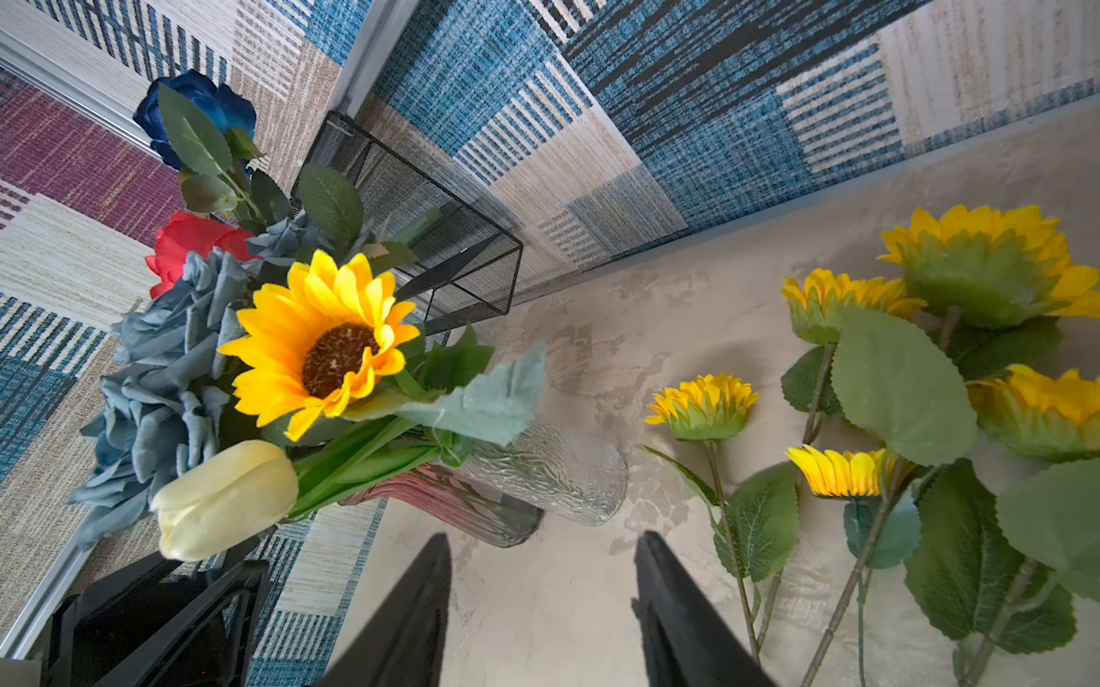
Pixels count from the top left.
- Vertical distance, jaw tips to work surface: 27.2 centimeters
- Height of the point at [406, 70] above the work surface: 34.4 centimeters
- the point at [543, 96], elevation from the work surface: 22.7 centimeters
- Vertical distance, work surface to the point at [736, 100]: 11.1 centimeters
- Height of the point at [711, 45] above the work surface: 16.8 centimeters
